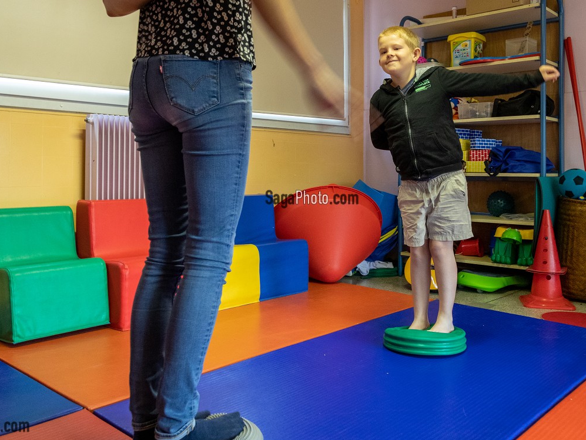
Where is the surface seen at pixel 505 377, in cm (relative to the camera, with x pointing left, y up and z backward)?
(-70, -52, -186)

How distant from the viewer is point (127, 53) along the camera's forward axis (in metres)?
3.24

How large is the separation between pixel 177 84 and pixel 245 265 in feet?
6.95

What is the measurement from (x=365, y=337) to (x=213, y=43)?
1623mm

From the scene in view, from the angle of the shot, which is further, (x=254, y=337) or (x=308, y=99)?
(x=254, y=337)

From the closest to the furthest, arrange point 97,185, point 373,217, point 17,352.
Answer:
point 17,352 → point 97,185 → point 373,217

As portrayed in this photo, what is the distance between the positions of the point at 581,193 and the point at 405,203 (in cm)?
156

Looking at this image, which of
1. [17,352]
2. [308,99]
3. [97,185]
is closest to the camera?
[308,99]

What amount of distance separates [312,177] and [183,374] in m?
3.32

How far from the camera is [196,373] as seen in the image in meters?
1.11

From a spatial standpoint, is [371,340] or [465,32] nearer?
[371,340]

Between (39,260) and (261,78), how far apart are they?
199 cm

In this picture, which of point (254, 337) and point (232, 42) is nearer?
point (232, 42)

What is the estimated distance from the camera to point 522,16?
3.68 meters

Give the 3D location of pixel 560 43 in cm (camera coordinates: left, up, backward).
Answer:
(-171, 113, -352)

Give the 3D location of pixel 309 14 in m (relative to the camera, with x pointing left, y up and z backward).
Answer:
(-0.12, 1.51, -4.09)

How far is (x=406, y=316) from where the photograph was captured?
276 centimetres

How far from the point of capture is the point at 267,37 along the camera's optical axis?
3.34 feet

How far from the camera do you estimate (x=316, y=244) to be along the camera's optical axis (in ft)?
11.8

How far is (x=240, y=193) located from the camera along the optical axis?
44.1 inches

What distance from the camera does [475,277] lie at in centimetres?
353

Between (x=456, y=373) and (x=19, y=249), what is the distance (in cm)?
197

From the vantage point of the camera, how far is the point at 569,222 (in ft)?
10.8
